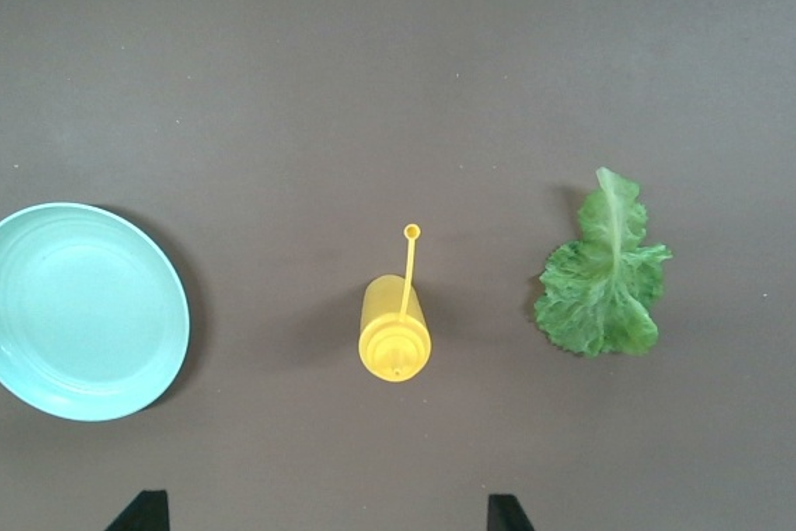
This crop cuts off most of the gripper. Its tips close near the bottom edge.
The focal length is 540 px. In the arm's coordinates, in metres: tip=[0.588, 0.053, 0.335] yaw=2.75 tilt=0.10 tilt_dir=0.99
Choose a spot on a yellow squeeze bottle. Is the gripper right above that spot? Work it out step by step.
Yellow squeeze bottle: pixel (395, 341)
Going straight down, the gripper lands at: (358, 309)
Offset right in the image: about 0.026 m
Offset up in the image: about 0.000 m
Image right, in the arm's axes = (cos(yaw), sin(yaw)) = (cos(2.75), sin(2.75)) = (-0.924, 0.382)
Image up, in the arm's axes = (-sin(yaw), cos(yaw)) = (-0.382, -0.924)
Move = offset right * image right + offset up * image up = 0.026 * (-0.924, 0.382) + 0.000 * (-0.382, -0.924) = (-0.024, 0.010) m
New position = tip + move = (0.588, 0.053) + (-0.024, 0.010) = (0.564, 0.063) m
Distance to move = sqrt((-0.024)^2 + 0.010^2) = 0.026 m
Lined up (within 0.02 m)? 0.026 >= 0.02, so no
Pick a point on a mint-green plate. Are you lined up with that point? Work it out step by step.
Mint-green plate: pixel (77, 306)
Going straight down, the gripper lands at: (358, 309)
Offset right in the image: about -0.257 m
Offset up in the image: about -0.006 m
Image right, in the arm's axes = (cos(yaw), sin(yaw)) = (cos(2.75), sin(2.75)) = (-0.924, 0.382)
Image up, in the arm's axes = (-sin(yaw), cos(yaw)) = (-0.382, -0.924)
Move = offset right * image right + offset up * image up = -0.257 * (-0.924, 0.382) + (-0.006) * (-0.382, -0.924) = (0.240, -0.093) m
New position = tip + move = (0.588, 0.053) + (0.240, -0.093) = (0.828, -0.040) m
Distance to move = sqrt(0.240^2 + (-0.093)^2) = 0.257 m
Lined up (within 0.02 m)? 0.257 >= 0.02, so no
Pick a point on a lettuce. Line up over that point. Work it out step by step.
Lettuce: pixel (600, 279)
Going straight down, the gripper lands at: (358, 309)
Offset right in the image: about 0.209 m
Offset up in the image: about 0.016 m
Image right, in the arm's axes = (cos(yaw), sin(yaw)) = (cos(2.75), sin(2.75)) = (-0.924, 0.382)
Image up, in the arm's axes = (-sin(yaw), cos(yaw)) = (-0.382, -0.924)
Move = offset right * image right + offset up * image up = 0.209 * (-0.924, 0.382) + 0.016 * (-0.382, -0.924) = (-0.199, 0.065) m
New position = tip + move = (0.588, 0.053) + (-0.199, 0.065) = (0.389, 0.118) m
Distance to move = sqrt((-0.199)^2 + 0.065^2) = 0.209 m
Lined up to begin with (within 0.02 m)? 0.209 >= 0.02, so no
